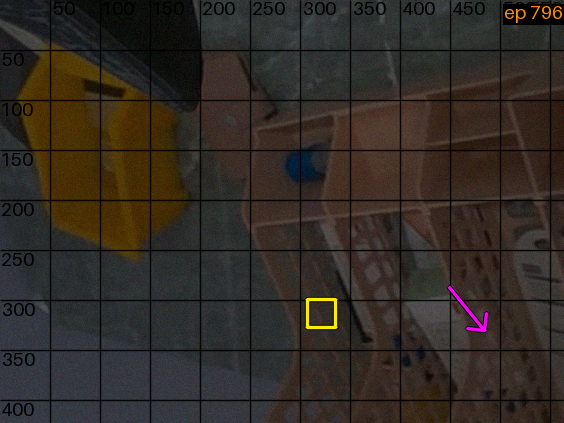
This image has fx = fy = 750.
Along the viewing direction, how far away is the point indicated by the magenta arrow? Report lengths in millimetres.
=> ~516 millimetres
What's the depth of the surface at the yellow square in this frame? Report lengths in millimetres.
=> ~629 millimetres
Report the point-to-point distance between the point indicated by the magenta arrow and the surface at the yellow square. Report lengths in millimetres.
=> ~157 millimetres
